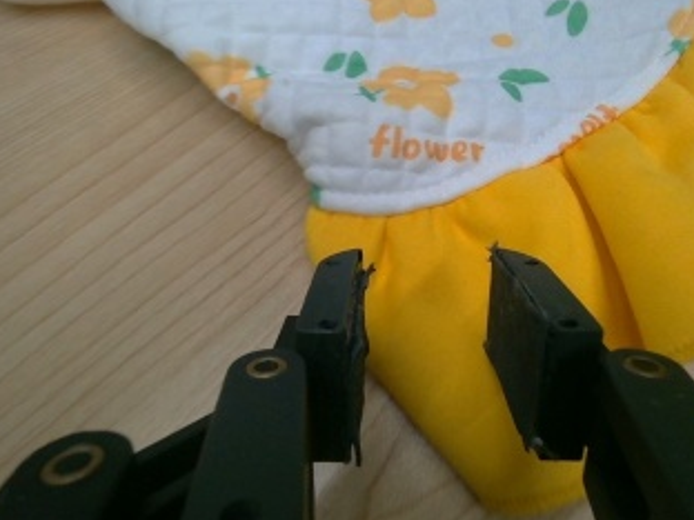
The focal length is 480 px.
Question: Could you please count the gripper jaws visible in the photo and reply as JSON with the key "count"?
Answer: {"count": 2}

Question: In this picture, how far from the camera is pixel x=546, y=41?
Answer: 14.3cm from the camera.

Question: Tell me the depth offset from pixel x=479, y=287 to pixel x=657, y=70.
Answer: Looks like 2.5cm.

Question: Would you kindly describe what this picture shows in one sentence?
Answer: A black robotic gripper is open above a white quilted cloth item with orange flowers, green leaves and a yellow ruffled edge, lying on a light wood-grain surface.

Question: Estimate depth: the yellow skirt seen at x=595, y=205.
Answer: Approximately 11.6cm.

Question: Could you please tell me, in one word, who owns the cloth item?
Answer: Unknown

